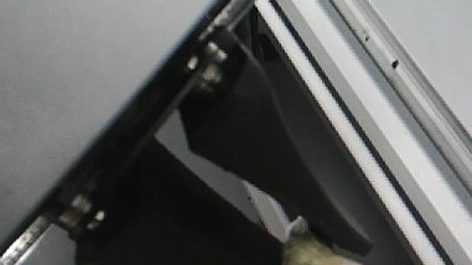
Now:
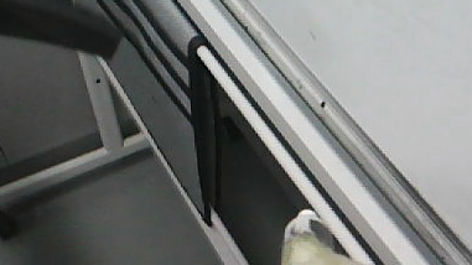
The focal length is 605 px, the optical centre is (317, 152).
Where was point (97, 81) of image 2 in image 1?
hidden
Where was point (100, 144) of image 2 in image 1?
hidden
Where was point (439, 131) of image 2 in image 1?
out of view
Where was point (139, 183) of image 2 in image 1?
hidden
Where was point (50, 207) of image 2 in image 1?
hidden
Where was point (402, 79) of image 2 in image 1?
out of view
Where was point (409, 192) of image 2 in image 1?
out of view
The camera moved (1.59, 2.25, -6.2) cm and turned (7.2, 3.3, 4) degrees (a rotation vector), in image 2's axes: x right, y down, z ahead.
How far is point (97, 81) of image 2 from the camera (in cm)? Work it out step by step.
Match in image 1: hidden, so can't triangulate
Depth ≈ 108.8 cm
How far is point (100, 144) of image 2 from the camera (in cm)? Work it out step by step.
Match in image 1: hidden, so can't triangulate
Depth ≈ 124.2 cm
